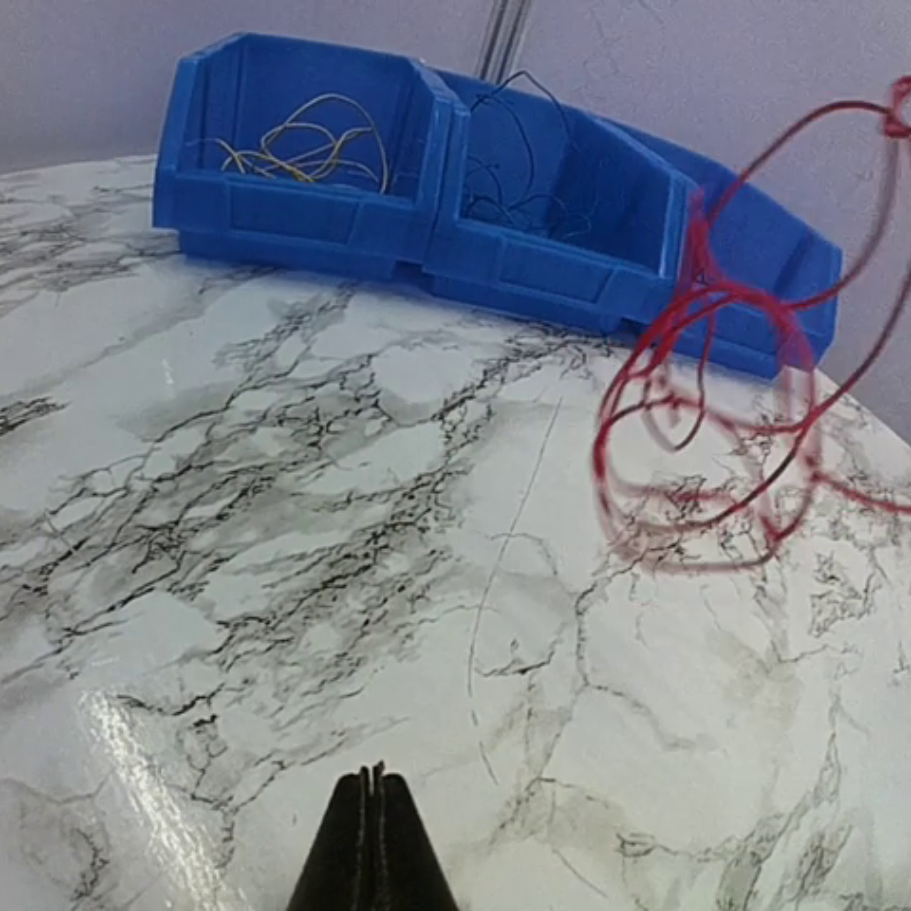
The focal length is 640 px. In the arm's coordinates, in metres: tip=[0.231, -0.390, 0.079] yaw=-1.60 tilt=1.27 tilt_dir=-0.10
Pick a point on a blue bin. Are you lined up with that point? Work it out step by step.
Blue bin: at (238, 226)
Where the gripper would land, going straight down: (312, 878)
Error right in the picture ≈ -0.065 m
Error up in the picture ≈ 0.296 m
Picture right, in the arm's axes = (cos(yaw), sin(yaw)) = (cos(-1.60), sin(-1.60)) = (-0.029, -1.000)
Picture up, in the arm's axes = (-sin(yaw), cos(yaw)) = (1.000, -0.029)
Move = error right × picture right + error up × picture up = -0.065 × (-0.029, -1.000) + 0.296 × (1.000, -0.029) = (0.298, 0.056) m
Target = tip + move = (0.231, -0.390) + (0.298, 0.056) = (0.529, -0.334) m
Length of the move = √(0.298² + 0.056²) = 0.303 m
Lined up (within 0.02 m)? 0.303 ≥ 0.02, so no
